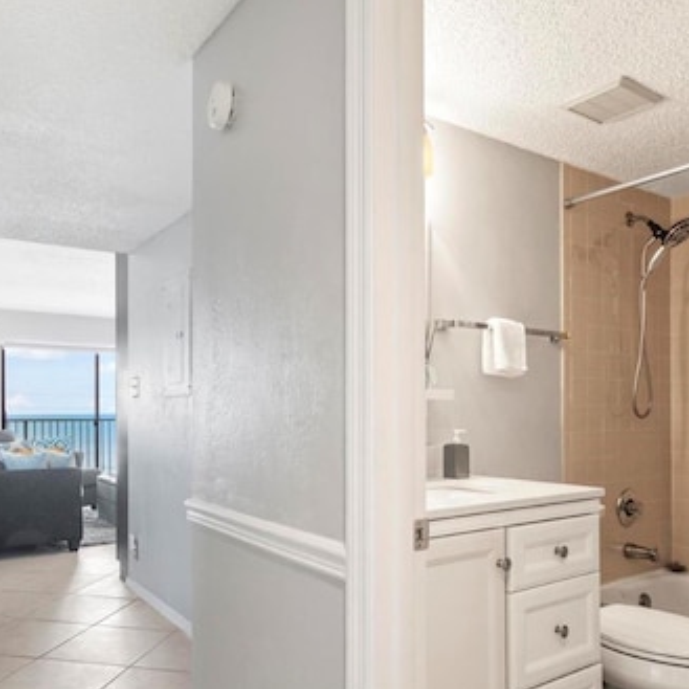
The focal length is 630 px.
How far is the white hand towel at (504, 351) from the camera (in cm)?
240.2
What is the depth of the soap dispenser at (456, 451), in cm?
218.8
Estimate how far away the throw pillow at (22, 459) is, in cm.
542.2
